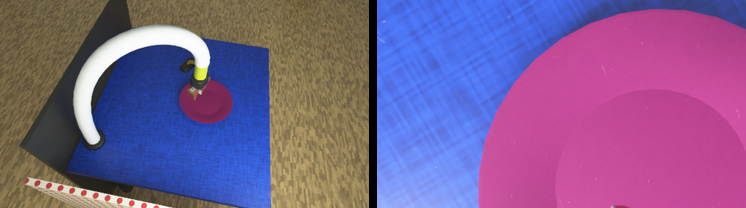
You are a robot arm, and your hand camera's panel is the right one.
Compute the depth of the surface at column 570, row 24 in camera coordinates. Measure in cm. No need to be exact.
about 24 cm
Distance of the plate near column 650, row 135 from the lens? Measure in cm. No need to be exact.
about 24 cm
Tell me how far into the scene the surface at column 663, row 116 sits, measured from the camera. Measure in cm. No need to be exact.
about 24 cm
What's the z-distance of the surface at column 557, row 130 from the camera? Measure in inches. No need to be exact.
about 9 in
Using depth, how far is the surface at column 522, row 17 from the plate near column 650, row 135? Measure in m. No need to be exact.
about 0.13 m
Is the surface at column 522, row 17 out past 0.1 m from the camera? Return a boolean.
true
